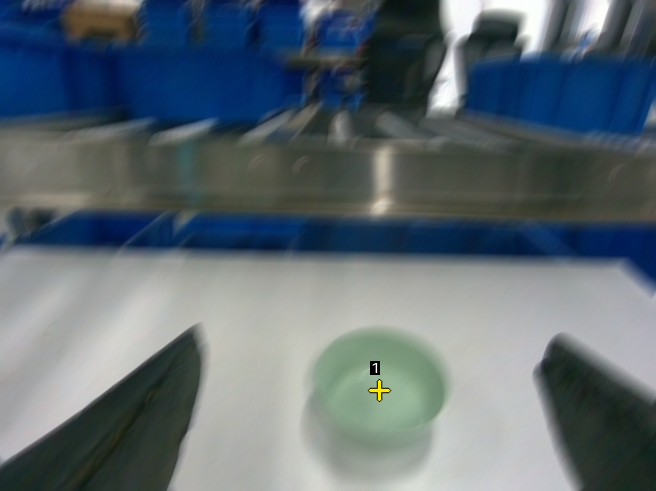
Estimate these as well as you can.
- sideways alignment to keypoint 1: 0.030 m right
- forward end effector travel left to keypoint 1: 0.208 m
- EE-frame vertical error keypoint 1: 0.253 m down
